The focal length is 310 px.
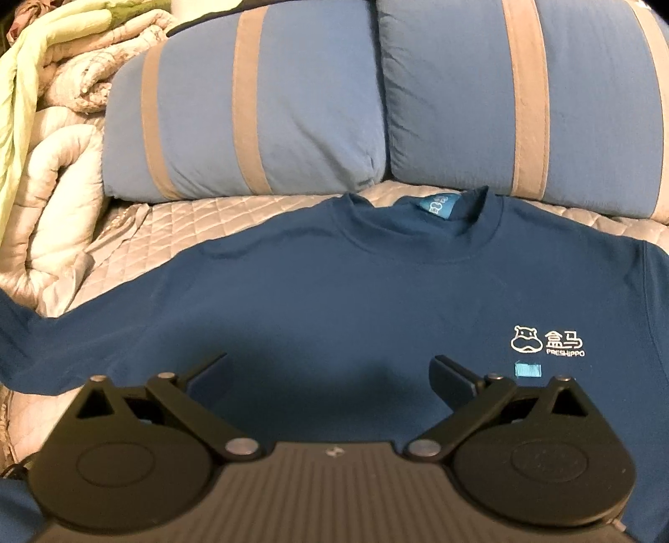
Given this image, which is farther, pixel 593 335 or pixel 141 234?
pixel 141 234

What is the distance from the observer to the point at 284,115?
35.6 centimetres

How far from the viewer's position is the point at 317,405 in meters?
0.19

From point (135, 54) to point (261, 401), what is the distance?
78.2 cm

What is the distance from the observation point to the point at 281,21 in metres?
0.31

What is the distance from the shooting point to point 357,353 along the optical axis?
0.703 feet

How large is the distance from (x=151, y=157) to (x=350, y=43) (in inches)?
14.53

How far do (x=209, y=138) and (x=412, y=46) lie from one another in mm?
308

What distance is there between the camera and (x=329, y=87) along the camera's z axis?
0.33 m

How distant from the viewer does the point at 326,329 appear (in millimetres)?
231

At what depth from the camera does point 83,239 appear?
446 millimetres

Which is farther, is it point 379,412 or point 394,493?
point 379,412

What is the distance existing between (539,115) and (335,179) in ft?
0.89

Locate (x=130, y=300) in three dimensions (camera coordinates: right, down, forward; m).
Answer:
(-0.220, 0.020, 0.284)

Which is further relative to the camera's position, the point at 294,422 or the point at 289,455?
the point at 294,422

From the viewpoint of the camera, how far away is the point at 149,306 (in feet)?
0.89

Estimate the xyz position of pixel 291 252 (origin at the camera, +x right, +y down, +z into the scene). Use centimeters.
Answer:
(-4.1, -2.8, 29.8)

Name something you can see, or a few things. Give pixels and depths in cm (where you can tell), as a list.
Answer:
- white logo [544, 341]: 18.6 cm
- rolled pale quilt [54, 167]
- dark blue sweatshirt [356, 293]: 25.5 cm
